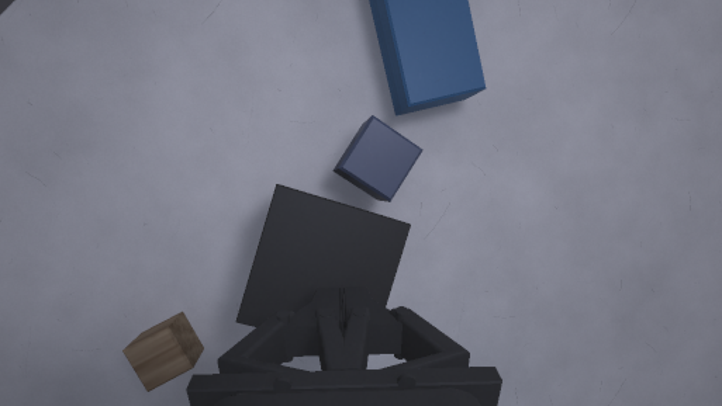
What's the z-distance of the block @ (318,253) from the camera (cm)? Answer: 15.0cm
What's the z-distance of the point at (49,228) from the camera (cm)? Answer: 18.4cm
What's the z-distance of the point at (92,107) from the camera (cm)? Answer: 18.6cm
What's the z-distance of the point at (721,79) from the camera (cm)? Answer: 25.7cm
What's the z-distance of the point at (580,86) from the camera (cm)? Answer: 23.8cm
